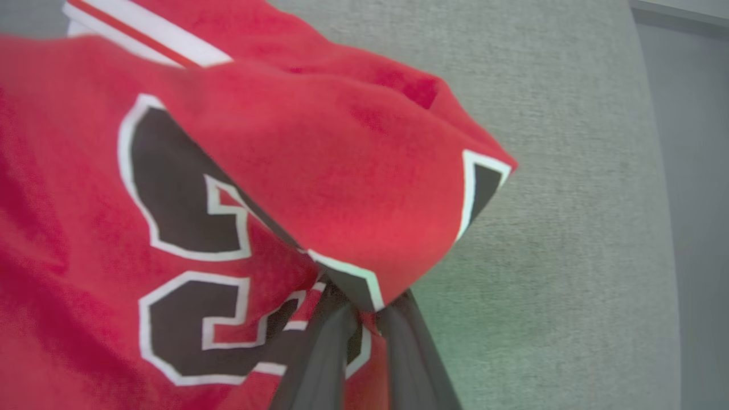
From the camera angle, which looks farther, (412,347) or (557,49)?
(557,49)

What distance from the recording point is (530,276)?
132 millimetres

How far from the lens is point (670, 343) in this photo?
140 mm

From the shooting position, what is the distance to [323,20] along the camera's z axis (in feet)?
0.446

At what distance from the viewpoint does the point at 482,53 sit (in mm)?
148

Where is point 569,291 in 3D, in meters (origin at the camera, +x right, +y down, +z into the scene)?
(0.100, 0.042, 0.134)

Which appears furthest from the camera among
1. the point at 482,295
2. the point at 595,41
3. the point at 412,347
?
the point at 595,41

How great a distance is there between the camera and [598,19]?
0.563 ft

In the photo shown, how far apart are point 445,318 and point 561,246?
70 millimetres

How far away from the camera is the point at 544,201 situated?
13.9cm

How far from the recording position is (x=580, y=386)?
12.8 centimetres

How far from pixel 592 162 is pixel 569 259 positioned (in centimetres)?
5.6

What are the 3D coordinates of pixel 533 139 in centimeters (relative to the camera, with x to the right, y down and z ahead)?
(8.8, -3.3, 14.4)

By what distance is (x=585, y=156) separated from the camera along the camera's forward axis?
148 millimetres

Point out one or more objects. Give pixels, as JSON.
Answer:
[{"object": "garment", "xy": [341, 171]}]

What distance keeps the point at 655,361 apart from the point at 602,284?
0.169 feet

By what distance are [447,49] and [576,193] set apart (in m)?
0.100

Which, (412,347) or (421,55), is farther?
(421,55)
